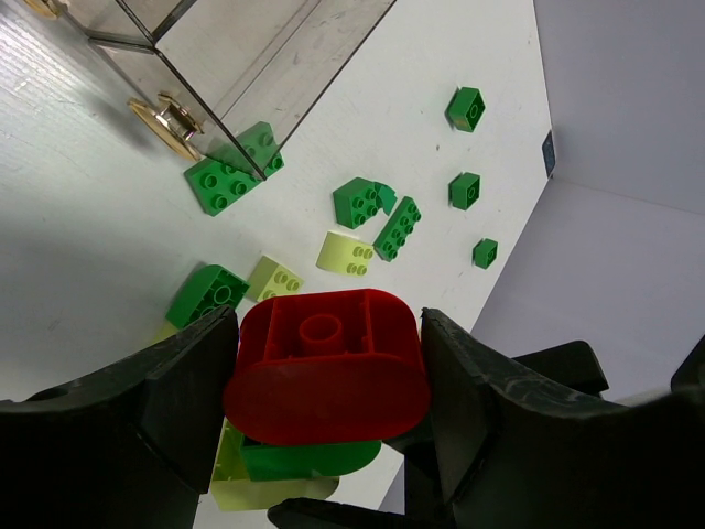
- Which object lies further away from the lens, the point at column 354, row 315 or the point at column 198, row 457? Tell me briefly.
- The point at column 354, row 315 is the more distant one.
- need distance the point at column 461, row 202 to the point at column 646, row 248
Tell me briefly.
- 0.439 metres or so.
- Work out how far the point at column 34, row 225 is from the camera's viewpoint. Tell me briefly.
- Estimated at 0.209 metres.
